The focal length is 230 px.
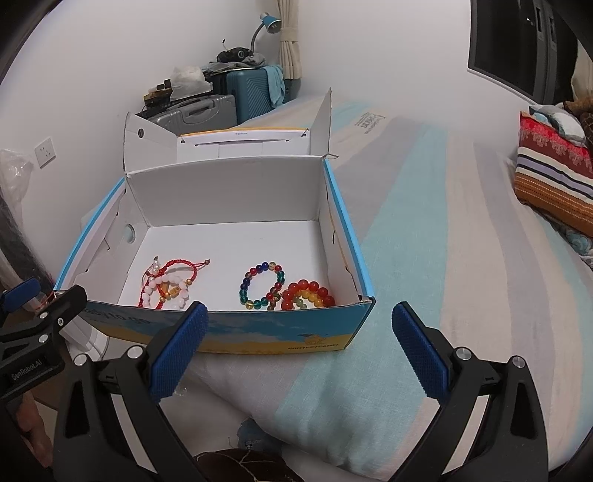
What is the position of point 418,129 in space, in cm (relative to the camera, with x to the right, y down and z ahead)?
(56.3, -54.5, 91.3)

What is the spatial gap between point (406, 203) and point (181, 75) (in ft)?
3.25

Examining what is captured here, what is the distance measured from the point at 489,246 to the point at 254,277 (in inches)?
18.70

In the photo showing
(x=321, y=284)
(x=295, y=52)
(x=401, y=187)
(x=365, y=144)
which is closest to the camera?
(x=321, y=284)

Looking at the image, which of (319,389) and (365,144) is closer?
(319,389)

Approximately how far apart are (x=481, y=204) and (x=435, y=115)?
2.408 feet

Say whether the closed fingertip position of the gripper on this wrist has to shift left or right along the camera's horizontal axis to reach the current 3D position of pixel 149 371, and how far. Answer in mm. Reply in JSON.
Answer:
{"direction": "left", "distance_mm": 52}

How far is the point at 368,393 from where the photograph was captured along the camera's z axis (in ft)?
0.66

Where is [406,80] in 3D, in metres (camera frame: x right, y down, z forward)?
(0.552, -0.857, 0.897)

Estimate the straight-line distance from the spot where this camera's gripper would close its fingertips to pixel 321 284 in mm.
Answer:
176

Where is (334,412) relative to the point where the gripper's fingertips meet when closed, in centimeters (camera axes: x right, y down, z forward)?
(3.3, 14.1, 5.9)

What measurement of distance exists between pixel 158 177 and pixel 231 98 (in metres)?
0.81

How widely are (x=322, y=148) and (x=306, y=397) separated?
1.164 feet

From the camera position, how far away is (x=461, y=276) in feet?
1.02

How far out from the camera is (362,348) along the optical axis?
0.787ft

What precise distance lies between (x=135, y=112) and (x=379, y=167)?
104.4 cm

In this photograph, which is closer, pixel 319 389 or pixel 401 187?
pixel 319 389

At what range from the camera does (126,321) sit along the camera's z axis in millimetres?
164

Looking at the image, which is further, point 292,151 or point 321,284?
point 292,151

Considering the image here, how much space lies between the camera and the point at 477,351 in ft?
0.70

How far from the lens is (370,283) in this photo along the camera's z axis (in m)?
0.17

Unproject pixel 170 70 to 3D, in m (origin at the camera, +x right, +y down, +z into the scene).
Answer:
(-0.640, -0.832, 0.730)

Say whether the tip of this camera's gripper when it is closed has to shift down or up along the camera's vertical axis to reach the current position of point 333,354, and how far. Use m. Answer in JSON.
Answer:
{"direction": "down", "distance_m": 0.092}

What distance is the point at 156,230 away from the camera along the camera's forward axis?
365 millimetres

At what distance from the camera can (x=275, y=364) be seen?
22.7 cm

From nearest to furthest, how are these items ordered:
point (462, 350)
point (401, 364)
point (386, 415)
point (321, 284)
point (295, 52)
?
point (462, 350)
point (386, 415)
point (401, 364)
point (321, 284)
point (295, 52)

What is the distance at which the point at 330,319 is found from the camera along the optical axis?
0.562 ft
